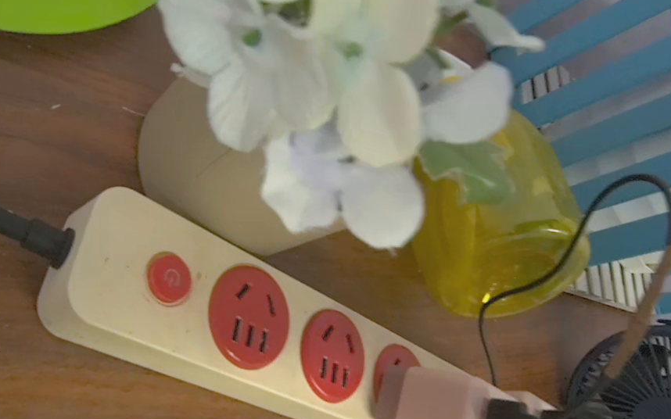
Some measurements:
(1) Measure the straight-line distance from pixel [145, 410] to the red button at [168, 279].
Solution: 56 millimetres
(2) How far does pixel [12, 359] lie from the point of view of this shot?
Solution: Roughly 169 millimetres.
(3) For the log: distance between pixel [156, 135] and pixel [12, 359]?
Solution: Just about 95 millimetres.
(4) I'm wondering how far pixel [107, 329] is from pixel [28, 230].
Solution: Around 39 millimetres.
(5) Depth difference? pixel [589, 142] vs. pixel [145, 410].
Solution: Around 208 millimetres, I think.
